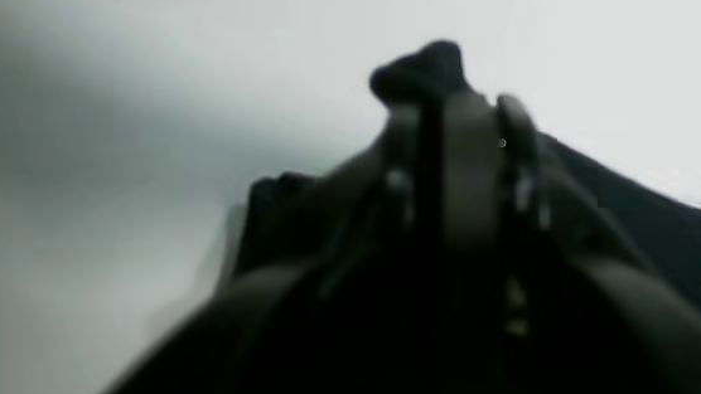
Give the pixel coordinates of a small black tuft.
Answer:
(422,67)

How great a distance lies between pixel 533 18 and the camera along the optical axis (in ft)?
0.945

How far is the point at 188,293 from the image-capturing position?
0.902 feet

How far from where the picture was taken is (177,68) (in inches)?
11.36

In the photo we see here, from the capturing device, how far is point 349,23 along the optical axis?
0.291 meters

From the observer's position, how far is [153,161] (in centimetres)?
28.2

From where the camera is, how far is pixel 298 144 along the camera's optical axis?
28.1cm

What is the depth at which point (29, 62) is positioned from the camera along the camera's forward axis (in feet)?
0.955

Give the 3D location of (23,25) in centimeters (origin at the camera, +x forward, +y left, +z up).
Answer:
(29.4, 13.0, 7.0)

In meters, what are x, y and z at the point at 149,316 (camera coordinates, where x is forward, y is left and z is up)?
(0.275, 0.073, -0.044)

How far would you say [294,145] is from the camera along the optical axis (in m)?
0.281
